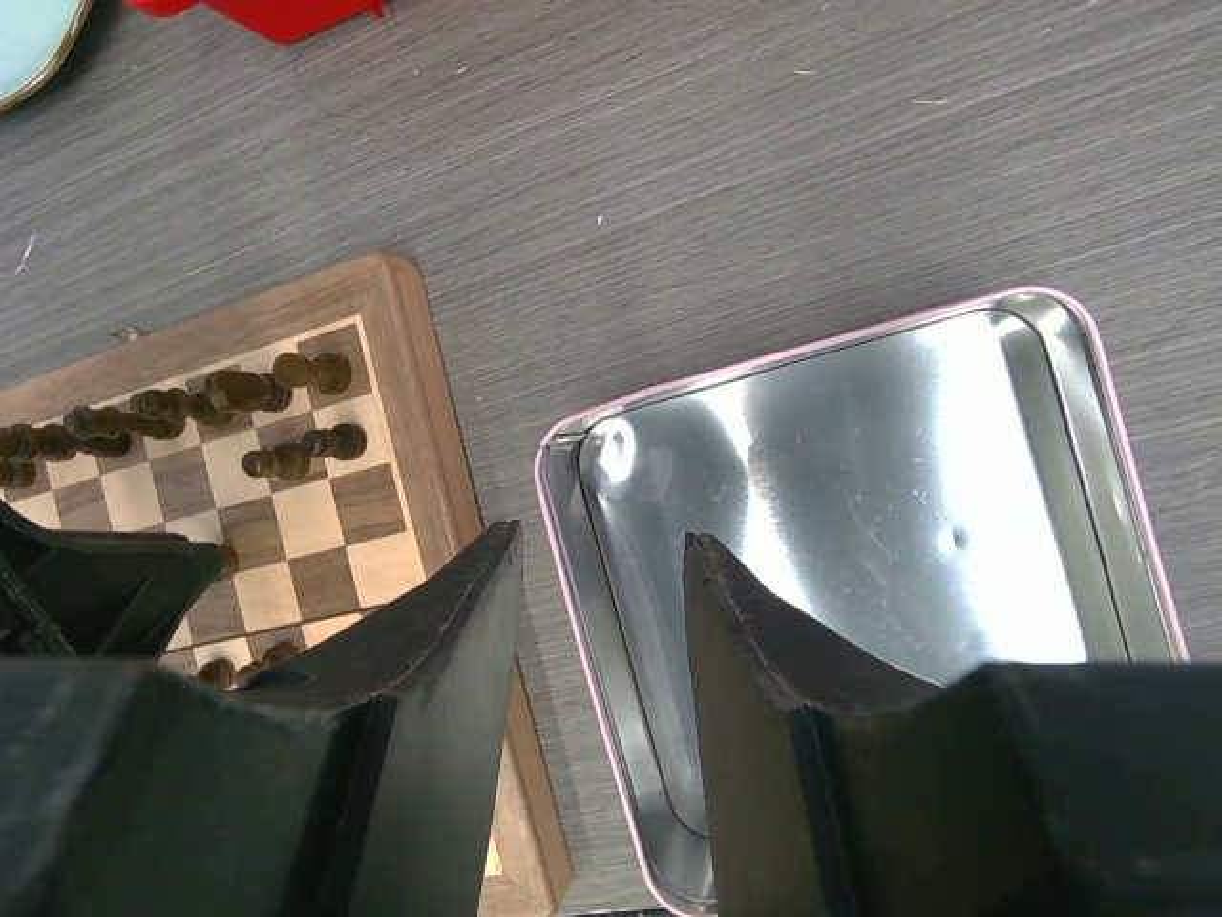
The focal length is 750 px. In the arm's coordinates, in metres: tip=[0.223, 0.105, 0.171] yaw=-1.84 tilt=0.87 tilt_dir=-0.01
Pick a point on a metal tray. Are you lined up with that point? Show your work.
Metal tray: pixel (923, 478)
Going straight down, the gripper lands at: (720, 486)
Error right in the image: about 0.075 m
Error up in the image: about 0.005 m
Image right, in the arm's axes = (cos(yaw), sin(yaw)) = (cos(-1.84), sin(-1.84)) = (-0.266, -0.964)
Image up, in the arm's axes = (-sin(yaw), cos(yaw)) = (0.964, -0.266)
Move = error right * image right + error up * image up = 0.075 * (-0.266, -0.964) + 0.005 * (0.964, -0.266) = (-0.015, -0.074) m
Goal = tip + move = (0.223, 0.105) + (-0.015, -0.074) = (0.208, 0.031) m
Length of the move = sqrt((-0.015)^2 + (-0.074)^2) = 0.076 m
Lined up (within 0.02 m)? 0.076 >= 0.02, so no
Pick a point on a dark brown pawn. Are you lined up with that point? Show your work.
Dark brown pawn: pixel (329, 373)
Going straight down, the gripper lands at: (720, 486)
Error right in the image: about -0.153 m
Error up in the image: about 0.045 m
Image right, in the arm's axes = (cos(yaw), sin(yaw)) = (cos(-1.84), sin(-1.84)) = (-0.266, -0.964)
Image up, in the arm's axes = (-sin(yaw), cos(yaw)) = (0.964, -0.266)
Move = error right * image right + error up * image up = -0.153 * (-0.266, -0.964) + 0.045 * (0.964, -0.266) = (0.084, 0.136) m
Goal = tip + move = (0.223, 0.105) + (0.084, 0.136) = (0.307, 0.241) m
Length of the move = sqrt(0.084^2 + 0.136^2) = 0.160 m
Lined up (within 0.02 m)? 0.160 >= 0.02, so no
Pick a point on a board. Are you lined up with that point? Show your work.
Board: pixel (333, 543)
Going straight down, the gripper lands at: (720, 486)
Error right in the image: about -0.161 m
Error up in the image: about -0.027 m
Image right, in the arm's axes = (cos(yaw), sin(yaw)) = (cos(-1.84), sin(-1.84)) = (-0.266, -0.964)
Image up, in the arm's axes = (-sin(yaw), cos(yaw)) = (0.964, -0.266)
Move = error right * image right + error up * image up = -0.161 * (-0.266, -0.964) + (-0.027) * (0.964, -0.266) = (0.017, 0.162) m
Goal = tip + move = (0.223, 0.105) + (0.017, 0.162) = (0.240, 0.267) m
Length of the move = sqrt(0.017^2 + 0.162^2) = 0.163 m
Lined up (within 0.02 m)? 0.163 >= 0.02, so no
